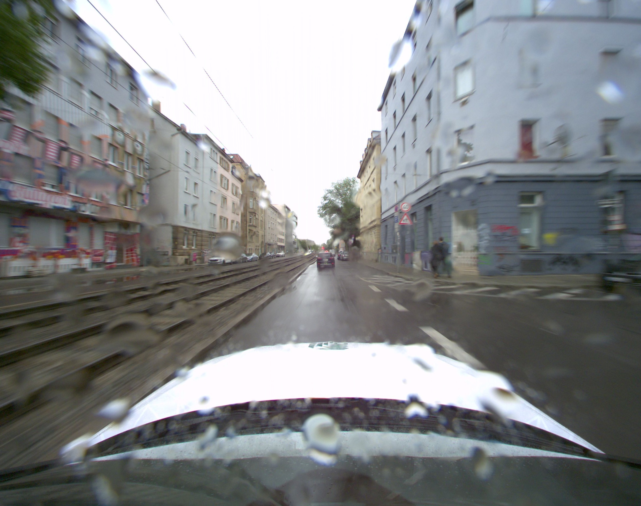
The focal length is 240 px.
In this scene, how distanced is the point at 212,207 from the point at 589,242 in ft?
122

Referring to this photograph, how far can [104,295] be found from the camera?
807 centimetres

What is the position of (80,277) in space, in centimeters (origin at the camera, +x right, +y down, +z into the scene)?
(-1558, 163, 1530)

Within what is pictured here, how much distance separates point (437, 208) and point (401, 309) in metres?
8.67

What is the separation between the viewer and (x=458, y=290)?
873 centimetres

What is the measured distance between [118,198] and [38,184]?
18.8 ft

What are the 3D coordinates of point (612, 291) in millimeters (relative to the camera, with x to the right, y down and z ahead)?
(9429, 1282, 7875)

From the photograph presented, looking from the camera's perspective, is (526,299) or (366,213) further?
(366,213)

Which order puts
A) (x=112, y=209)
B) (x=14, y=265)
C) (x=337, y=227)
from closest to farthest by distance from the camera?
(x=14, y=265) < (x=112, y=209) < (x=337, y=227)

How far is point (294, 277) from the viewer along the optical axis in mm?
13599

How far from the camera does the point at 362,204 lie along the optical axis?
40.9 m

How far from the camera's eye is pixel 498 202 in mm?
11034

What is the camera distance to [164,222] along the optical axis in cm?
2661

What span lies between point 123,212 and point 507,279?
27869 millimetres

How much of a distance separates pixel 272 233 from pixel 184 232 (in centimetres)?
4450

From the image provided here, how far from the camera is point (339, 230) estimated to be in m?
57.6

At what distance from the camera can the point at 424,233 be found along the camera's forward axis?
14814 mm

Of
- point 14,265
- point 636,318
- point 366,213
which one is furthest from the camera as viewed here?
point 366,213

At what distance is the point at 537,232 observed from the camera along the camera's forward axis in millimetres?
11501

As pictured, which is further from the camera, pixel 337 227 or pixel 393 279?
pixel 337 227

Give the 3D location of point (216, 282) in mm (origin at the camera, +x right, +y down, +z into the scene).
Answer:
(-5507, 1527, 12138)

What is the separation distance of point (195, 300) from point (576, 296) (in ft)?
38.7
